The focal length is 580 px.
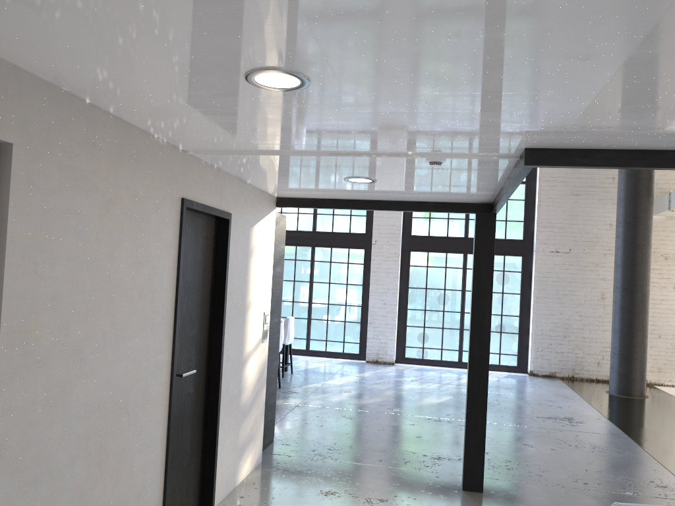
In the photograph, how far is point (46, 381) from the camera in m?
2.22

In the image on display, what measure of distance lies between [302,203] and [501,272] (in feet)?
23.2

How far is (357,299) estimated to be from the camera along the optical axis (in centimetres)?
1164

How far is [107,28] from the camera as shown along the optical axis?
64.4 inches

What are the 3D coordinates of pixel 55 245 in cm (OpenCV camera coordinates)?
(-108, -6, 223)

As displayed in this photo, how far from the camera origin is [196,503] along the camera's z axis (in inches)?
151

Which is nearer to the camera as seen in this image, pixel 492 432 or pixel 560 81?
pixel 560 81

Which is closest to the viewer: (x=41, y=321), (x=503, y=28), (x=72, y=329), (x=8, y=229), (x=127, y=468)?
(x=503, y=28)

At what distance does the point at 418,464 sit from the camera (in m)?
5.17

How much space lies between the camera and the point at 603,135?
2478 mm

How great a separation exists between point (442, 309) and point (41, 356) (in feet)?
31.8

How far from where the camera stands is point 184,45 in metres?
1.73

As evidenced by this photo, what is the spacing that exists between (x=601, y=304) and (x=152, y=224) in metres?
9.50

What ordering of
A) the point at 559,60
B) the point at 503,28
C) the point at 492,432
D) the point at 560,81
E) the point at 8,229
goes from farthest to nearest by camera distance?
the point at 492,432
the point at 8,229
the point at 560,81
the point at 559,60
the point at 503,28

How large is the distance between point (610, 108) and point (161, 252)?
2197mm

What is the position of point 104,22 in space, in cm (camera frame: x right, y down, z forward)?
(-64, -66, 160)

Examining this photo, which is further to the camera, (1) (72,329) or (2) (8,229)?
(1) (72,329)

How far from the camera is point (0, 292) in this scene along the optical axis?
1.98 metres

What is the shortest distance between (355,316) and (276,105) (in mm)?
9509

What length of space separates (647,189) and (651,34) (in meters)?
8.67

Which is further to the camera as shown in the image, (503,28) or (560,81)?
(560,81)

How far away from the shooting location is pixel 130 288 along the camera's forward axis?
278 centimetres

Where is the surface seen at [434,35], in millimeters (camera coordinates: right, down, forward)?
(261, -607, 1568)
